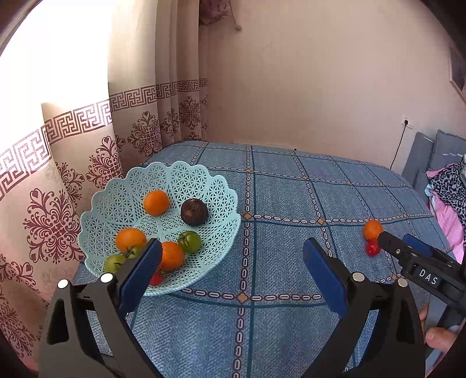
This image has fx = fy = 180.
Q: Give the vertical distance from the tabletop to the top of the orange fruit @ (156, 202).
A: 36 mm
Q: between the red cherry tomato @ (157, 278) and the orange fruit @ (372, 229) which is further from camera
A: the orange fruit
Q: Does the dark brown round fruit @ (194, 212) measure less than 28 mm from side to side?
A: nope
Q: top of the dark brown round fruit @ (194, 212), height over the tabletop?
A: 39 mm
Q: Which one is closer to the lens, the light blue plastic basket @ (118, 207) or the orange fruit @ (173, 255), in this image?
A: the orange fruit
